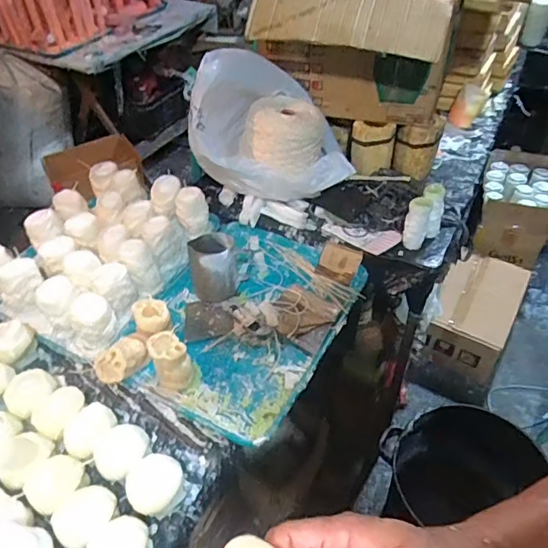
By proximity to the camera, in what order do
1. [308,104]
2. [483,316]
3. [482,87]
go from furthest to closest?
[483,316]
[482,87]
[308,104]

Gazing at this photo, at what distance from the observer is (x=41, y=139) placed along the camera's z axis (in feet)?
6.729

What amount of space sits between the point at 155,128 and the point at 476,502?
1.923 meters

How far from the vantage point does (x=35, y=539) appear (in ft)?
1.970

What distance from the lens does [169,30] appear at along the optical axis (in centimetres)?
200.5

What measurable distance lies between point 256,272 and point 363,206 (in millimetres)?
258

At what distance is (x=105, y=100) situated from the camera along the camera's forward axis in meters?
2.093

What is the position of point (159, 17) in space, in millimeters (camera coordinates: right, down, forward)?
(-483, -1085, 2044)

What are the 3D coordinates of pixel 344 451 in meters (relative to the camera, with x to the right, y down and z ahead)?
(0.193, 0.489, 1.332)

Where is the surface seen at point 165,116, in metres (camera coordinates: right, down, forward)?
(-0.509, -0.738, 2.261)

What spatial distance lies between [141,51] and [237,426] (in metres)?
1.711

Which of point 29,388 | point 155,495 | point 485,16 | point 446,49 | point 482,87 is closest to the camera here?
point 155,495

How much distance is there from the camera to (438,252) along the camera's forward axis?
3.122 feet

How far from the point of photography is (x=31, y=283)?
906 mm

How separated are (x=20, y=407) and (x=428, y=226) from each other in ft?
2.598

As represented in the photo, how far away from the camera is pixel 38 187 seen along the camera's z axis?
2.087 meters

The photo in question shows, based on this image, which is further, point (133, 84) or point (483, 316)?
point (133, 84)

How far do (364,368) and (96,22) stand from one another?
1.668 metres

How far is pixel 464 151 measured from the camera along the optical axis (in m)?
1.217

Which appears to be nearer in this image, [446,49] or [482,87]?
[446,49]

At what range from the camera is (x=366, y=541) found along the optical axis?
1.004 feet

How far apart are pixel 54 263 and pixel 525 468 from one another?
44.13 inches
